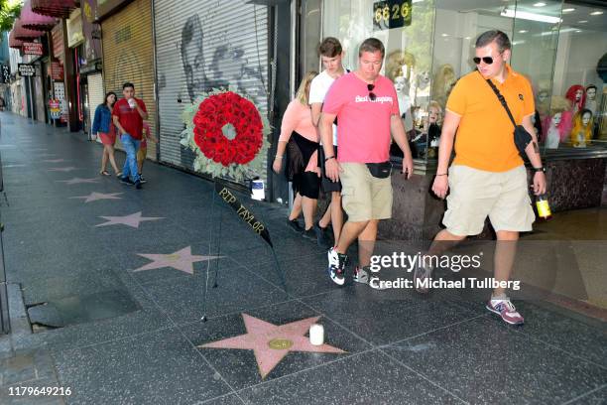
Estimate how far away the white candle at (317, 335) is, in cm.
316.6
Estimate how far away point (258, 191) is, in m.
5.637
